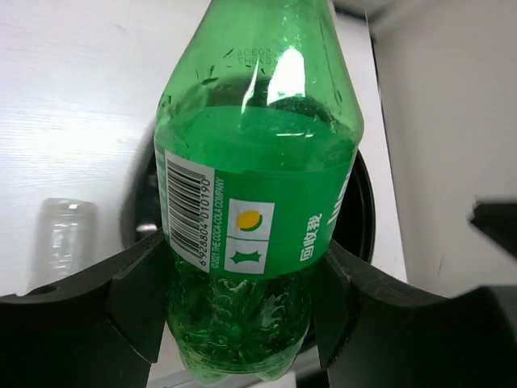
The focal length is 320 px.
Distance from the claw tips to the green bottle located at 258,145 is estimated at three inches.
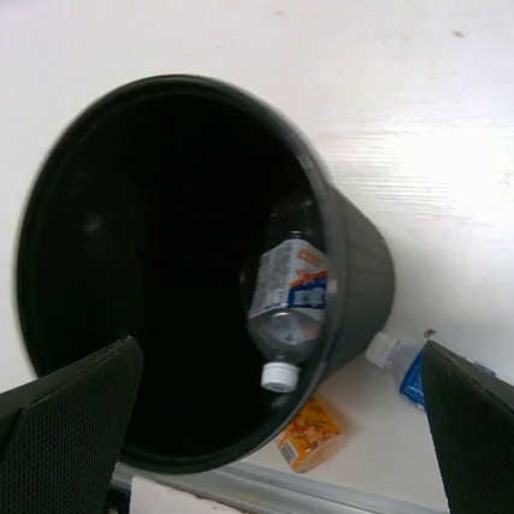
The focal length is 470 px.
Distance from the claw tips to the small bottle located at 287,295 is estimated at ten inches.
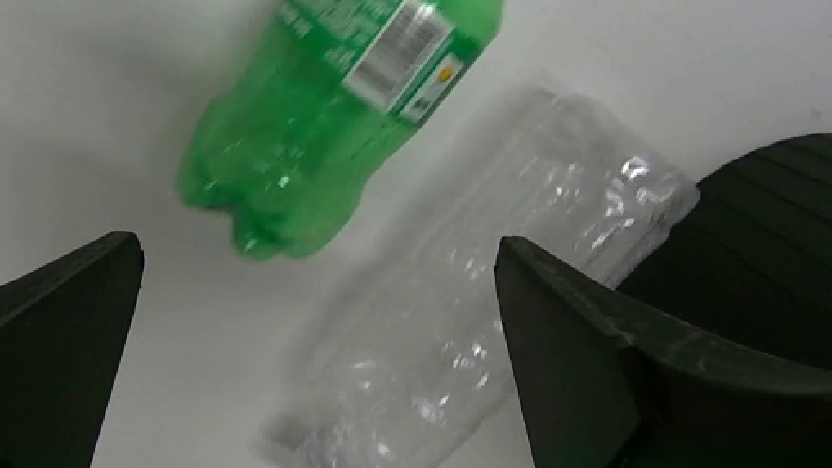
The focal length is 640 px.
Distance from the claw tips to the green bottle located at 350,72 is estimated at two inches.
